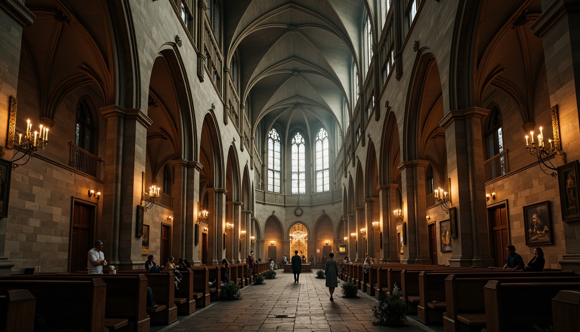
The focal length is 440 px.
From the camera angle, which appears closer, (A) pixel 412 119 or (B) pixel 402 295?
(B) pixel 402 295

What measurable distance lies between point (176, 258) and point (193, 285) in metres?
4.57

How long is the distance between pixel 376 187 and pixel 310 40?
1058 centimetres

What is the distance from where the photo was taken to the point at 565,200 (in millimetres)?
6126

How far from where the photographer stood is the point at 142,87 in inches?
414

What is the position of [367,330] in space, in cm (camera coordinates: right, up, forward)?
(127, -271, 720)

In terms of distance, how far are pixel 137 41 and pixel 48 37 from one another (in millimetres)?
4109

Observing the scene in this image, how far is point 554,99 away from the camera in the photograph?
252 inches

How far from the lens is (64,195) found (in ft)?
45.1

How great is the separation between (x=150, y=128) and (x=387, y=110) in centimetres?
1077

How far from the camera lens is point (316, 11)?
24797 millimetres

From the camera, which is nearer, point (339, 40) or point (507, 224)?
point (507, 224)

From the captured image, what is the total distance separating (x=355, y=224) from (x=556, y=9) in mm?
25756

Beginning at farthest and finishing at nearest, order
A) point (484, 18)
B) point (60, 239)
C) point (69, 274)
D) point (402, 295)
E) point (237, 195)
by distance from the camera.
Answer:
point (237, 195) → point (60, 239) → point (484, 18) → point (402, 295) → point (69, 274)

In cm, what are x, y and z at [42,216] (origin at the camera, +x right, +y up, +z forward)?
(-715, -147, 1264)

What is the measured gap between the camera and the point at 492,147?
1680 cm

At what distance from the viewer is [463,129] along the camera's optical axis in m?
10.4

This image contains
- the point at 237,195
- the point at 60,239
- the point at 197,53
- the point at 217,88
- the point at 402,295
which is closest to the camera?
the point at 402,295

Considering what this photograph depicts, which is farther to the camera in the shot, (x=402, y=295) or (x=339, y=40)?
(x=339, y=40)

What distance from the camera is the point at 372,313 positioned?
915cm

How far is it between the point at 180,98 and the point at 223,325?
9.16m

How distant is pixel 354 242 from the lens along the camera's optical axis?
3069 cm

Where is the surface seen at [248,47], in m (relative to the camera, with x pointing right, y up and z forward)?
(-2.66, 7.60, 27.94)
